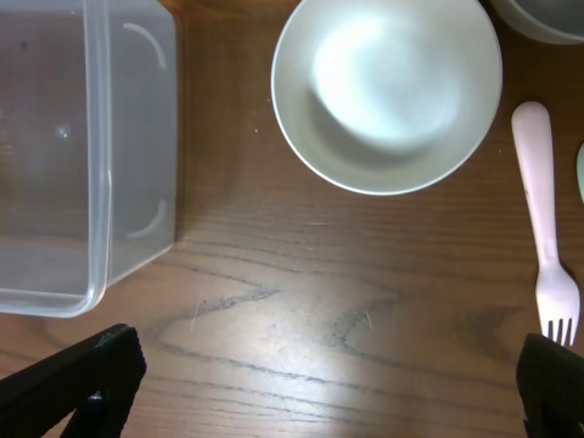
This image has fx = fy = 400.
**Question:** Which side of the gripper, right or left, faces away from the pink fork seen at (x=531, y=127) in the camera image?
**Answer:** left

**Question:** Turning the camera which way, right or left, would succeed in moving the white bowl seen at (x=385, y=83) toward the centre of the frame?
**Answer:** right

